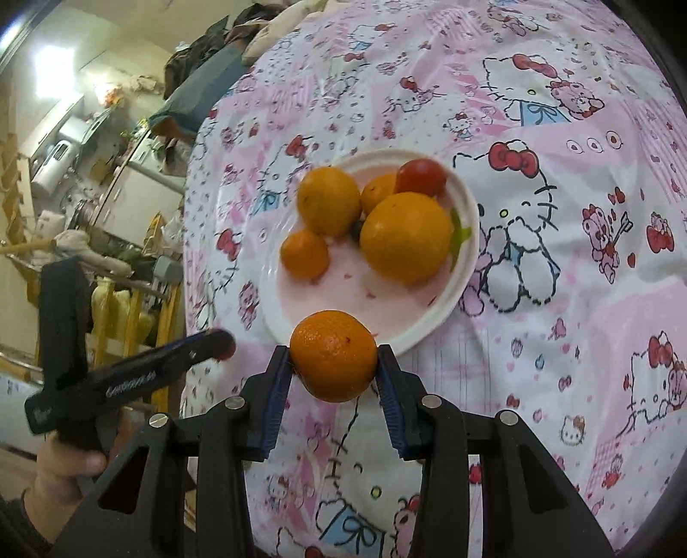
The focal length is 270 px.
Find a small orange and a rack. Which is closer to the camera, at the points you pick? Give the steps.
Small orange: pixel (334, 355), depth ≈ 10.7 cm
Rack: pixel (132, 323), depth ≈ 124.7 cm
Depths: 10.7 < 124.7
Closer to the camera: small orange
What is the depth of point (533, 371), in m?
0.11
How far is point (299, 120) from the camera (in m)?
0.36
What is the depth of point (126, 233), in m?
1.76
